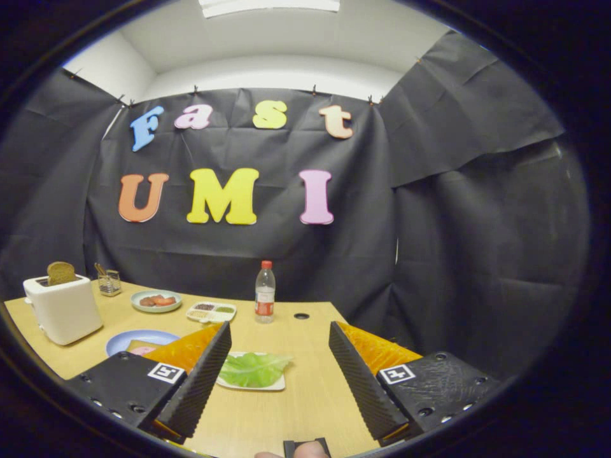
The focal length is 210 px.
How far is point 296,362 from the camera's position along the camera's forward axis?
340 mm

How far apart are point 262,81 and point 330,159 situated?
844 millimetres

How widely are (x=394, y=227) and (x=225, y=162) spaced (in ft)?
3.238

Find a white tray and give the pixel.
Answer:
[275, 386]

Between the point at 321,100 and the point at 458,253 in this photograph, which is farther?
the point at 321,100

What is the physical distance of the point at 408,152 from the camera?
3.008 ft

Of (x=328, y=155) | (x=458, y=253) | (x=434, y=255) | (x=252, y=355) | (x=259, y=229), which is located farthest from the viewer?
(x=328, y=155)

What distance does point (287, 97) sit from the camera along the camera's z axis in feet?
3.422

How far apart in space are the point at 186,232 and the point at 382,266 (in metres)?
1.033

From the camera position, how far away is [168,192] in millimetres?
894

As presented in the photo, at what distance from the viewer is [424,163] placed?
0.813 metres

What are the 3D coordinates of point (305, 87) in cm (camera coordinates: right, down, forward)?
(2.5, -110.5, 106.5)

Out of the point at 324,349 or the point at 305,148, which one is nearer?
the point at 324,349

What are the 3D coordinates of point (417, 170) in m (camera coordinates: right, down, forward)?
(0.559, -0.331, 0.861)

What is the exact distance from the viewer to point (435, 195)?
773 mm

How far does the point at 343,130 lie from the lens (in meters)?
1.084

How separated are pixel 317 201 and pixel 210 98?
3.436ft

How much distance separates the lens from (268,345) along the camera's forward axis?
0.416 meters
